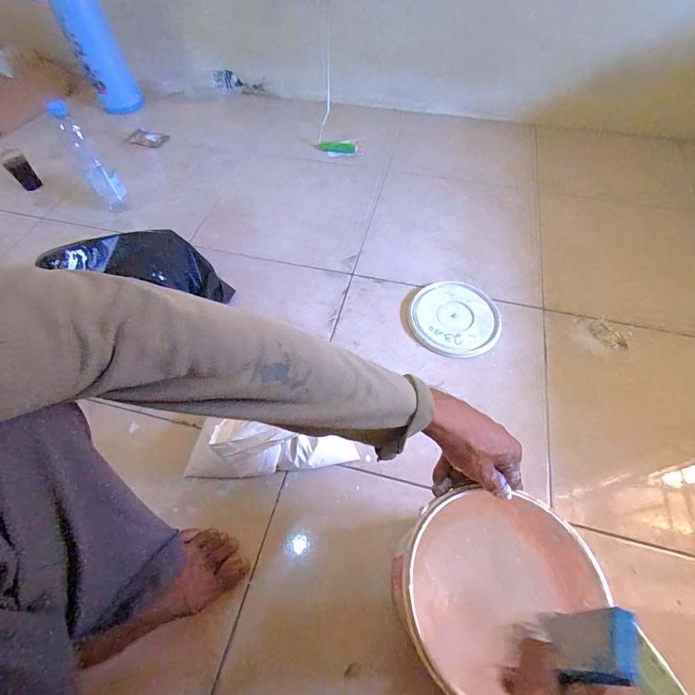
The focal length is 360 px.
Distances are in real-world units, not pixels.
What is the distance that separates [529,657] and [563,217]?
891mm

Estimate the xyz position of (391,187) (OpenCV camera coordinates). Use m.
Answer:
(0.116, -0.422, 0.943)

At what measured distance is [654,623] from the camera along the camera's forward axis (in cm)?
47.6

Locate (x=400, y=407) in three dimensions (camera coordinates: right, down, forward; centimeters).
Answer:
(4.1, 4.6, 27.5)

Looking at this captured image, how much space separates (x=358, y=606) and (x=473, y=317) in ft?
1.70

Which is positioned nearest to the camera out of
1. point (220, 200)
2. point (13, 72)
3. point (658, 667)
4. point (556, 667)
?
point (556, 667)

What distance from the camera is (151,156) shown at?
1077 mm

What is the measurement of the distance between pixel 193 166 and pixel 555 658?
1.25m

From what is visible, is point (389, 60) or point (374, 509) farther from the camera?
point (389, 60)

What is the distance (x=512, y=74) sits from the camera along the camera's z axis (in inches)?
43.47

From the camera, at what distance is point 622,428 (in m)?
0.62

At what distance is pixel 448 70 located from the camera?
3.569 ft

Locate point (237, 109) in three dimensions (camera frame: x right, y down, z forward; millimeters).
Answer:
(-400, -871, 1301)

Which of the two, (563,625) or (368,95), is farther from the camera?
(368,95)

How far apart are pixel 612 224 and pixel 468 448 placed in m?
0.86

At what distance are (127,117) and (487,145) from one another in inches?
47.31

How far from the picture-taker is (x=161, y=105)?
4.105ft

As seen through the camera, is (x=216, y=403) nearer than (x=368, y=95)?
Yes

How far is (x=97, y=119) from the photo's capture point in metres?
1.20

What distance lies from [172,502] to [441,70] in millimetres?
1336

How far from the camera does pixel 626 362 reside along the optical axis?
650mm

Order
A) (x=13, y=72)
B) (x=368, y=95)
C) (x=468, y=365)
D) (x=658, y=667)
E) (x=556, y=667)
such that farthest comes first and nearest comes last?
(x=13, y=72) > (x=368, y=95) > (x=468, y=365) > (x=658, y=667) > (x=556, y=667)

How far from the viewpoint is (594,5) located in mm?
996
